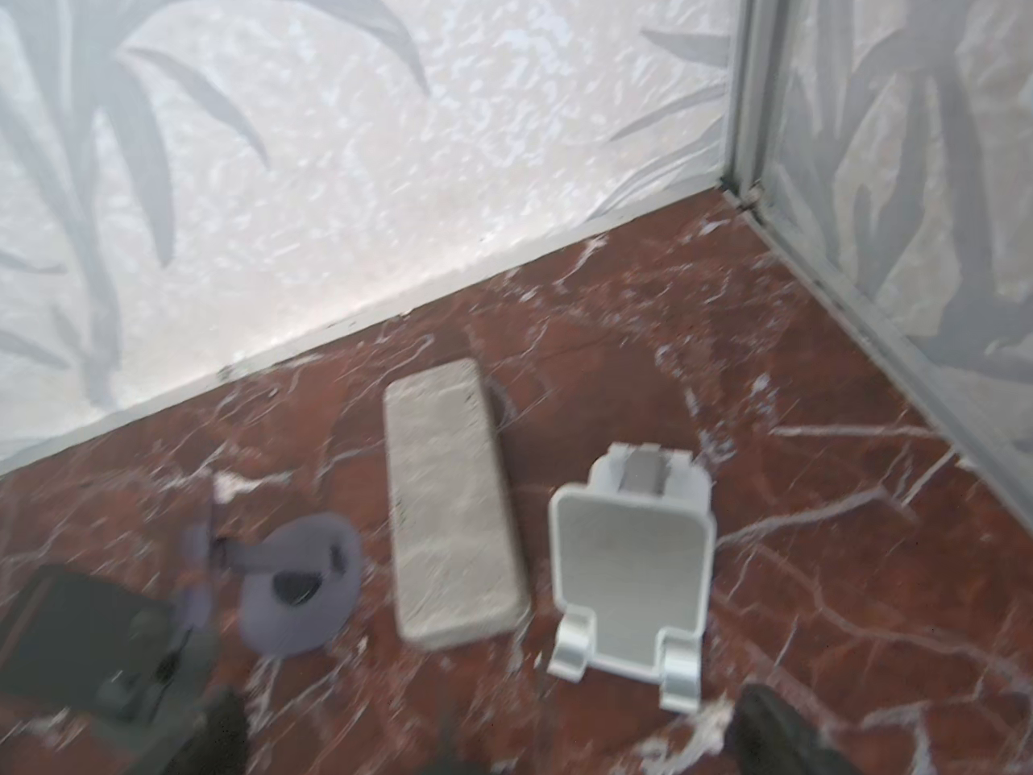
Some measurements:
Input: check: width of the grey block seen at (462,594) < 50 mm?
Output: Nope
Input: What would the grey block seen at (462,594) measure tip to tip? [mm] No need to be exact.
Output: 161
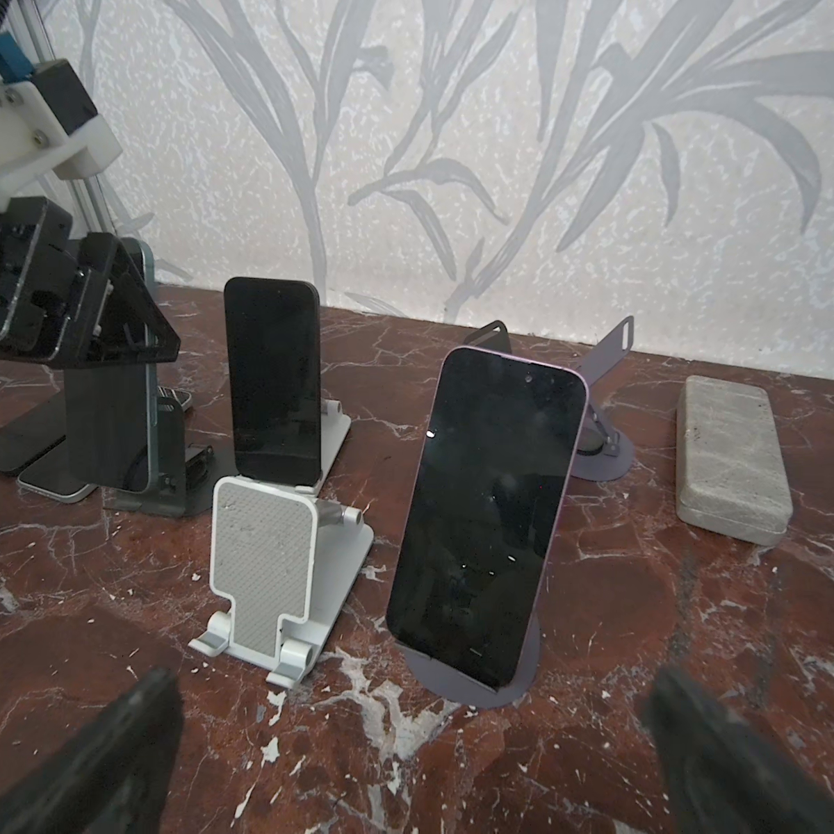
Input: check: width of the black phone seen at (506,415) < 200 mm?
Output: Yep
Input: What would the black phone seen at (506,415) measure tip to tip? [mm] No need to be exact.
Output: 143
